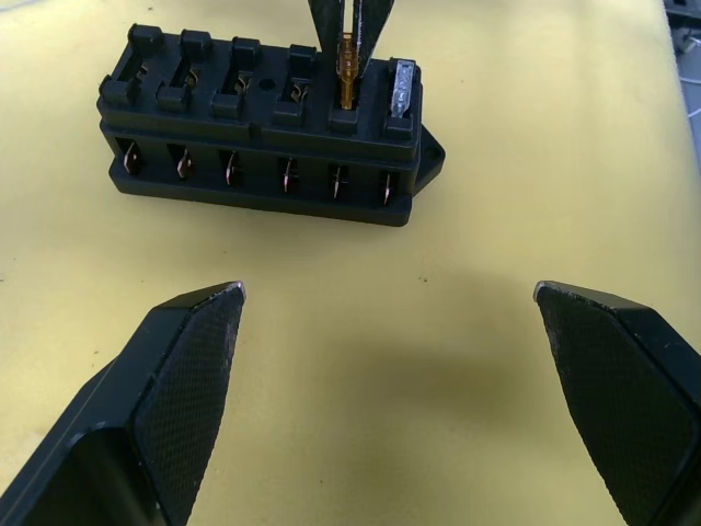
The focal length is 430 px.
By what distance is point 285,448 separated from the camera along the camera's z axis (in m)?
0.105

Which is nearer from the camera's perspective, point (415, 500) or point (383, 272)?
point (415, 500)

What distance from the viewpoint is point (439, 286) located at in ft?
0.419

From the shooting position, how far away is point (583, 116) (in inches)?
6.54

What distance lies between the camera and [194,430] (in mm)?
72

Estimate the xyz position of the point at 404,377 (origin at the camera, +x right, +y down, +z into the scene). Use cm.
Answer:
(1.4, 3.2, 11.3)

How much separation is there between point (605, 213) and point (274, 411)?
0.406ft

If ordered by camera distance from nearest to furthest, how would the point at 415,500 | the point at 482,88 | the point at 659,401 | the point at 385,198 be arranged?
the point at 659,401
the point at 415,500
the point at 385,198
the point at 482,88

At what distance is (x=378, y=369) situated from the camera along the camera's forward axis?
115 mm

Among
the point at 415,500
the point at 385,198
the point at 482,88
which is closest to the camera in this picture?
the point at 415,500

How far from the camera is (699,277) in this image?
135 mm

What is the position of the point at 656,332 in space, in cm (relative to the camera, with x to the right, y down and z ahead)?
(4.9, 1.2, 6.8)

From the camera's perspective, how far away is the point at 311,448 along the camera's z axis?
105 mm

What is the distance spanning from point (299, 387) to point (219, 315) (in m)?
0.037

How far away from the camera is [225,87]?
122 mm

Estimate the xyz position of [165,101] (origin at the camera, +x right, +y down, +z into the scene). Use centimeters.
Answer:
(-4.8, -4.0, 11.3)

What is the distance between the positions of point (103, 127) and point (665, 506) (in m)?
0.149

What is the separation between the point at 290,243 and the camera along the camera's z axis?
135mm

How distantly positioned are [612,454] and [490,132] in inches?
4.61

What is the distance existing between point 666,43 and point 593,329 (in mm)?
185

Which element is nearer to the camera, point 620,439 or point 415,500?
point 620,439

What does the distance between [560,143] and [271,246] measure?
0.112m

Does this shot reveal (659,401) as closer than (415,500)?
Yes
